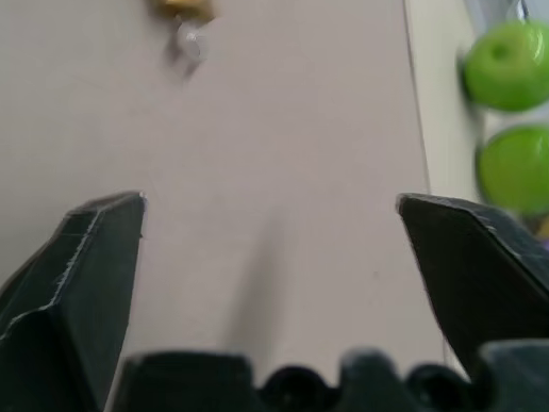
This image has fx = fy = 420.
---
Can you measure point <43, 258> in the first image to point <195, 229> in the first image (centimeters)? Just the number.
7.3
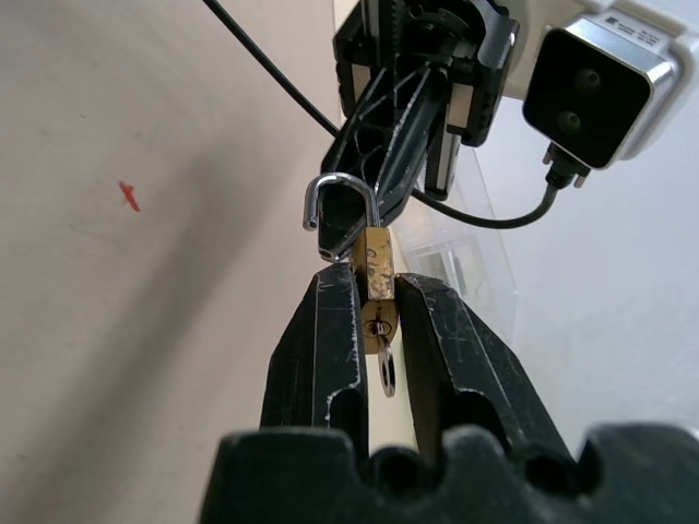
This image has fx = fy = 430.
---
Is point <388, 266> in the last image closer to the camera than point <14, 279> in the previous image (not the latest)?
No.
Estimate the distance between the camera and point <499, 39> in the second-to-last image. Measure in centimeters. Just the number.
31.9
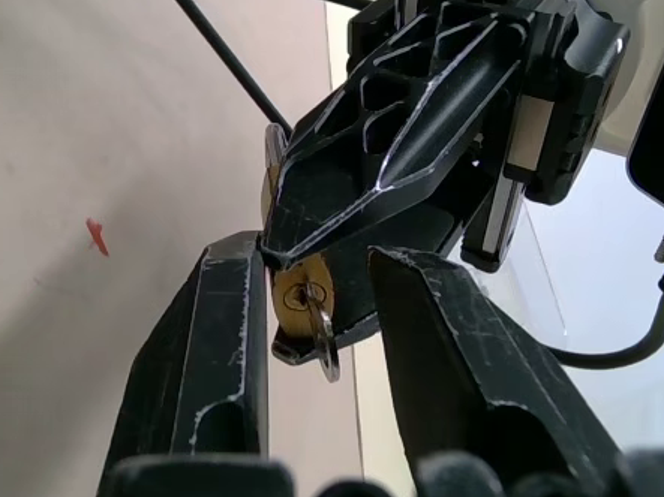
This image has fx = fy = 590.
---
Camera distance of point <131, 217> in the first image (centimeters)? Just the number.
9.0
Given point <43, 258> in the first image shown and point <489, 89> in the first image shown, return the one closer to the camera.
point <43, 258> in the first image shown
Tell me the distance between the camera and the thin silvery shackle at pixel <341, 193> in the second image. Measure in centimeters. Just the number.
12.0
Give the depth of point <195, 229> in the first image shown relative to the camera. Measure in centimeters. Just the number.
13.6
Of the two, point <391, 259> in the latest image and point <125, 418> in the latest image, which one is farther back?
point <391, 259> in the latest image
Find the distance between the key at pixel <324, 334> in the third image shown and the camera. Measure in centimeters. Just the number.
11.0
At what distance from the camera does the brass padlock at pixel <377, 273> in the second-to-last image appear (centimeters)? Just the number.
9.9
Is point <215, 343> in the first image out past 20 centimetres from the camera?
No.
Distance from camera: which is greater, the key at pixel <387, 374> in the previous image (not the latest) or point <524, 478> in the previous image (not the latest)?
key at pixel <387, 374> in the previous image (not the latest)
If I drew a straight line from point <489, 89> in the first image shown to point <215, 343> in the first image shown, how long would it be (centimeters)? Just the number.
29.0
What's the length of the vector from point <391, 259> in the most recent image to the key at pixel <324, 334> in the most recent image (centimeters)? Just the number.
2.9
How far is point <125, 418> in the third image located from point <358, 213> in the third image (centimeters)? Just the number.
4.8
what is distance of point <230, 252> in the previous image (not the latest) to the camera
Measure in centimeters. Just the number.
25.4
